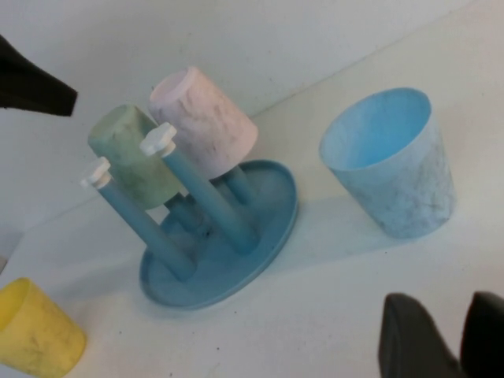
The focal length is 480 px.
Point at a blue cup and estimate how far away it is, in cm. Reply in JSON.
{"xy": [390, 162], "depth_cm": 30.1}
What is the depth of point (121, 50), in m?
0.605
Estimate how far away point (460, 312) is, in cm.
30.2
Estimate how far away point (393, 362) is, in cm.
10.0
